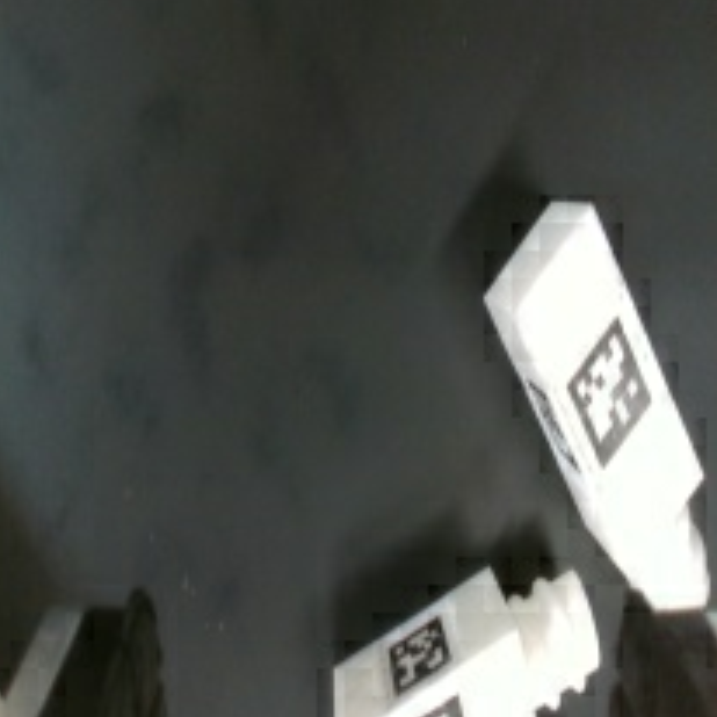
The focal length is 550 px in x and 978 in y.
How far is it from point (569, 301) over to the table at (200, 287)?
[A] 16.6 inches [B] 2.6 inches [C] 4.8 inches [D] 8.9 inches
C
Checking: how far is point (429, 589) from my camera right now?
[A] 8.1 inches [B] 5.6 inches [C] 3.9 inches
A
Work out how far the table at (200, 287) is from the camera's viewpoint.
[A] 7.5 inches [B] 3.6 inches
A
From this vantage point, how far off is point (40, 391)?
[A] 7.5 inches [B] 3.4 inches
A
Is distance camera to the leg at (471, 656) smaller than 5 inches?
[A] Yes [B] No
B
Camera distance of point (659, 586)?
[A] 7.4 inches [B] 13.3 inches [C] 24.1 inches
A
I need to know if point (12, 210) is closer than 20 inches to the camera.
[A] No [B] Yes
B
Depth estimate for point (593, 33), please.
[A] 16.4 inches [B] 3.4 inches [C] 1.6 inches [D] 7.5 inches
D
